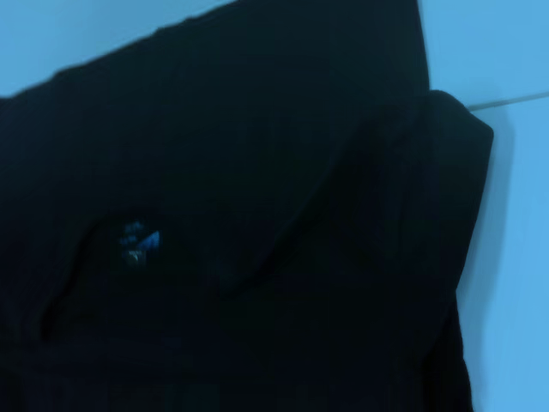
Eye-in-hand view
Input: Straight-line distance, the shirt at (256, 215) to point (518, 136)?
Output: 17.4cm.
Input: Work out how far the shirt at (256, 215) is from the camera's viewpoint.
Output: 36.7cm.
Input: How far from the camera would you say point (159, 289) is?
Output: 37.6cm.
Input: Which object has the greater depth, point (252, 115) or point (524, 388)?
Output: Point (252, 115).
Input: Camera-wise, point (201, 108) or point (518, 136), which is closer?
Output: Point (518, 136).
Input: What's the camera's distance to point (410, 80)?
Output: 37.1cm.
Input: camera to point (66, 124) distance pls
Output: 52.2cm.
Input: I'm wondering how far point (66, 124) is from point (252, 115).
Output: 21.5cm.
